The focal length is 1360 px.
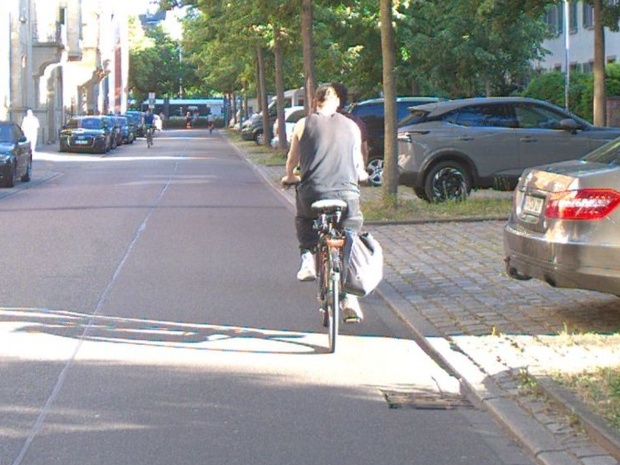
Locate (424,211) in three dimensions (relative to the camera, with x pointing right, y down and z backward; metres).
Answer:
(1.56, -0.27, -18.62)

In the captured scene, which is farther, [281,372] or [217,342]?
[217,342]

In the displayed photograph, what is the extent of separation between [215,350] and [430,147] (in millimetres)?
12686

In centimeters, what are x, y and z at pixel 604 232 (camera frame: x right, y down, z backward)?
(197, -1, -927)

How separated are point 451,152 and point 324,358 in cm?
1308

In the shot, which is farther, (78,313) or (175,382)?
(78,313)

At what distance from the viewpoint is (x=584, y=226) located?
9289mm

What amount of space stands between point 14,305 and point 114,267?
255 cm

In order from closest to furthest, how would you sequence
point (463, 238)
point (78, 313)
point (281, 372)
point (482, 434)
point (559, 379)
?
1. point (482, 434)
2. point (559, 379)
3. point (281, 372)
4. point (78, 313)
5. point (463, 238)

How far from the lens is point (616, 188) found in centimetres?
933

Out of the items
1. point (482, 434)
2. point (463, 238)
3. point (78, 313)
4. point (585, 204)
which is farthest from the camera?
point (463, 238)

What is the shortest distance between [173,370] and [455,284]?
431 cm

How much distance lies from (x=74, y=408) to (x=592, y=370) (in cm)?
285

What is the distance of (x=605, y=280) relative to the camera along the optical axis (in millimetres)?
9335

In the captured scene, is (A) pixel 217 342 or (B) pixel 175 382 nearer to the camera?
(B) pixel 175 382

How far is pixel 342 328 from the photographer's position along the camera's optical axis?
30.3 ft

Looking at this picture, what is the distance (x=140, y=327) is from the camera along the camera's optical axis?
9.80m

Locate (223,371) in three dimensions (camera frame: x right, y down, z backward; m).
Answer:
(-0.52, 0.79, -8.20)

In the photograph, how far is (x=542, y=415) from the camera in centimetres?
707

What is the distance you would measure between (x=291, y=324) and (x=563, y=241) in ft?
6.66

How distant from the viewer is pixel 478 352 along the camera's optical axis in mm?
8922

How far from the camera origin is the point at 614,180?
9.26m

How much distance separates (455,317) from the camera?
407 inches
